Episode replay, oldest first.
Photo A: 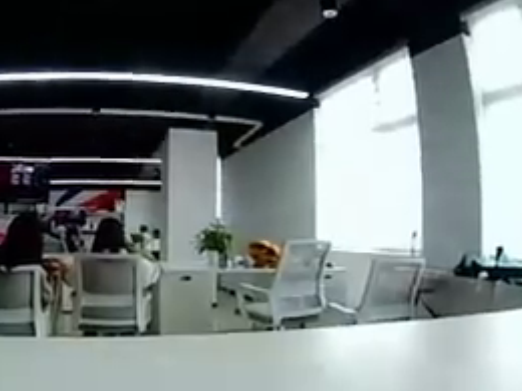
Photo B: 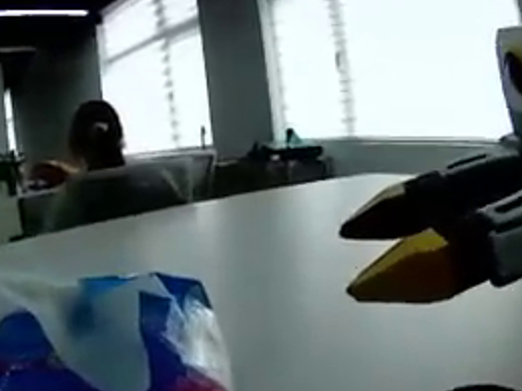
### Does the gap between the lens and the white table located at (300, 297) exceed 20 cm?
yes

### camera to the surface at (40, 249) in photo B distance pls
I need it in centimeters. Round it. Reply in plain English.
The surface at (40, 249) in photo B sits about 76 cm away.

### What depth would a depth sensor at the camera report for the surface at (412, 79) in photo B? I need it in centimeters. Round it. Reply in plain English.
Close to 232 cm.

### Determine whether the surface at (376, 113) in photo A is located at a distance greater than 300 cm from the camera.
yes

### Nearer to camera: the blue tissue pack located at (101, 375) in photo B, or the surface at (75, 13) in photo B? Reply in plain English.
Closer: the blue tissue pack located at (101, 375) in photo B

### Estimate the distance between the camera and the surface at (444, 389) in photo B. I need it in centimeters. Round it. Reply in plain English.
About 24 cm.

